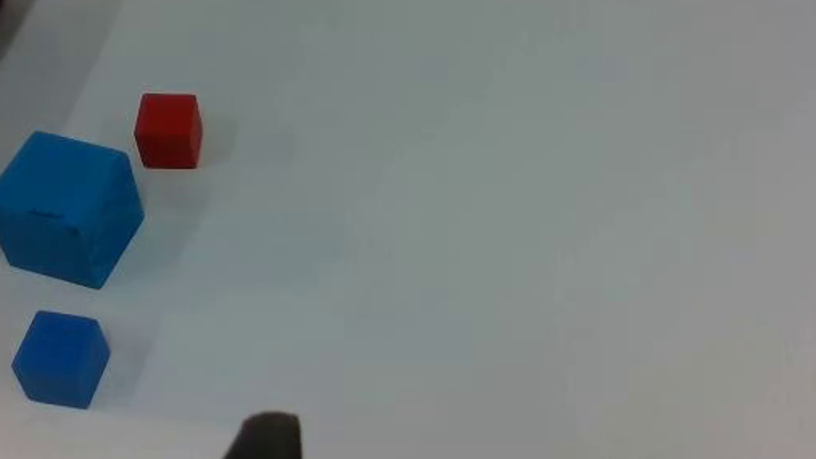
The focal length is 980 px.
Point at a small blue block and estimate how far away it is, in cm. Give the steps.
Position in the image: (60, 361)
Opposite edges: (53, 404), (68, 315)
Span in the image = sqrt((68 - 53)^2 + (404 - 315)^2) = 90 px
True span: about 4.0 cm
Depth = focal length * true span / span in the image = 980 * 4.0 / 90 = 43.6 cm
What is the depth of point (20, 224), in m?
0.461
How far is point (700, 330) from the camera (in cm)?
47.2
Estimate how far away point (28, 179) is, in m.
0.465
